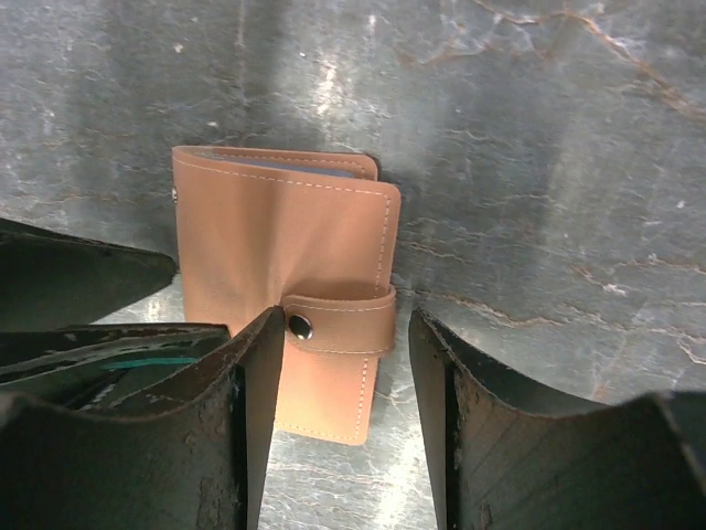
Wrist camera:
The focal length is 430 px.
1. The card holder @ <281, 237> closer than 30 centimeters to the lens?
Yes
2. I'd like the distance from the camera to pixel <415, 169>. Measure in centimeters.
13.6 centimeters
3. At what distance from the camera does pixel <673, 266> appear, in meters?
0.127 meters
